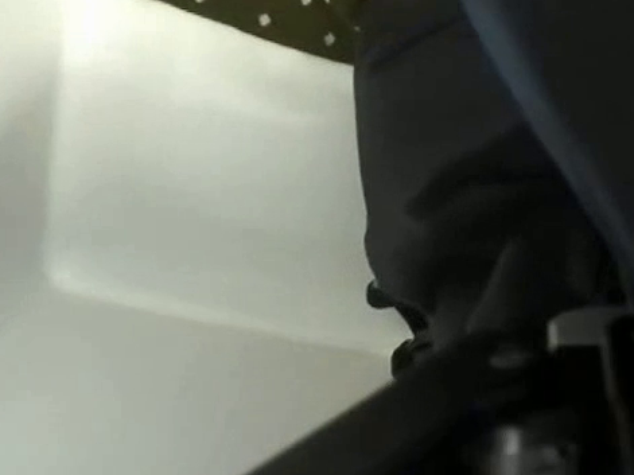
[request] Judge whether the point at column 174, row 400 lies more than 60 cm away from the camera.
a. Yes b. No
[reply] b
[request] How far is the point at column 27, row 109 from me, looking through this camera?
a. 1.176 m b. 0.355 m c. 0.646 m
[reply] b
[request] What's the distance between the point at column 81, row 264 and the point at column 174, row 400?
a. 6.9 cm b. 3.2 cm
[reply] a
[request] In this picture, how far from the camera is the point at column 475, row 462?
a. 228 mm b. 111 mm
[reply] b
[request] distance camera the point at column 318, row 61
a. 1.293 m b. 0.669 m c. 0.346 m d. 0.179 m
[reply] c
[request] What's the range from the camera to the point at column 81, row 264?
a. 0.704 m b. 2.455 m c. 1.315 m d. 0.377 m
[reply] d
